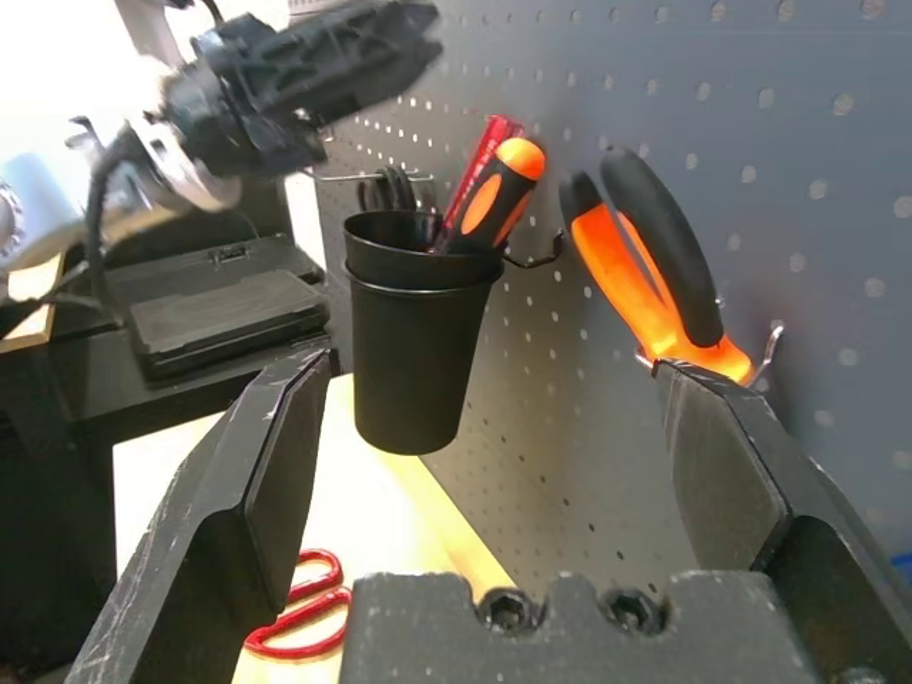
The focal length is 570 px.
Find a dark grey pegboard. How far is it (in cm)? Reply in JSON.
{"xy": [767, 107], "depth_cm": 18.2}
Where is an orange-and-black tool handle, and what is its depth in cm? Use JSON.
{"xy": [499, 198], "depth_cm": 24.2}
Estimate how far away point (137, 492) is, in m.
0.557
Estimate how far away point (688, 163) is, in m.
0.213
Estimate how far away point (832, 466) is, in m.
0.192
